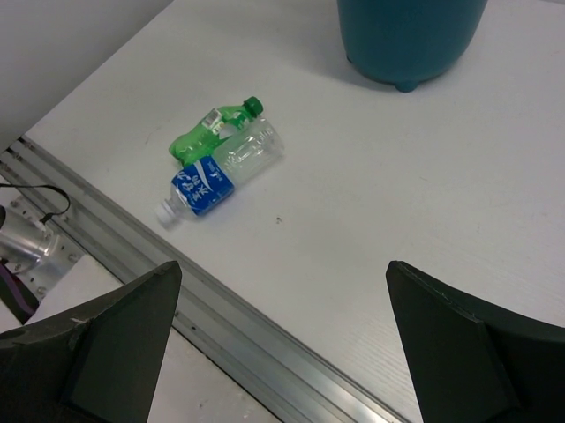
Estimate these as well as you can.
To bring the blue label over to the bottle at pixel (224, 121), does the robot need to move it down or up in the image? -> Up
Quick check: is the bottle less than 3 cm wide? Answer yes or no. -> No
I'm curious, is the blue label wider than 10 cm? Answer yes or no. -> No
